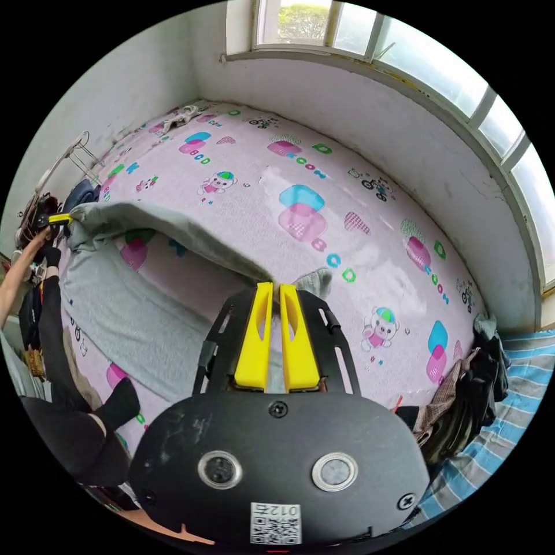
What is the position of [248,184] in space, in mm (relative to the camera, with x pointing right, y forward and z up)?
(-78, 402, 273)

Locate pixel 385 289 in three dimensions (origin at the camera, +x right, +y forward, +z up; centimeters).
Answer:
(26.9, 34.8, -1.7)

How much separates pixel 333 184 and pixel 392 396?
0.604 m

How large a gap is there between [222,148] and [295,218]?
0.409 meters

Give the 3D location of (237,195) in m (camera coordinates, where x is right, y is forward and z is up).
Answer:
(-0.103, 0.389, 0.231)

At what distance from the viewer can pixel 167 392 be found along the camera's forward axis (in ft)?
0.813

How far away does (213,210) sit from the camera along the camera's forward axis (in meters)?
0.371

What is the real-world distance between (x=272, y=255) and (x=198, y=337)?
8.99 inches

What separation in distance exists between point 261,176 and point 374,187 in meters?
0.390

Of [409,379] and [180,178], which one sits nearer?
[409,379]

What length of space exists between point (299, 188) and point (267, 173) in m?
0.109

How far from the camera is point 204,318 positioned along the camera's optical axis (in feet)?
0.982

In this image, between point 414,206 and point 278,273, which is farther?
point 414,206

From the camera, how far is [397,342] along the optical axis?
0.314 metres

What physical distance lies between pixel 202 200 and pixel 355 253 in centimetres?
42.0

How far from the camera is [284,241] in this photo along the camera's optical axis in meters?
0.360

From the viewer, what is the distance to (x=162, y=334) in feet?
0.921

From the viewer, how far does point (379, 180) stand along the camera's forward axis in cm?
46.3

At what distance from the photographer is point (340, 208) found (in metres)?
0.401

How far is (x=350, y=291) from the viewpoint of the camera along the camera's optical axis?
33.9 centimetres
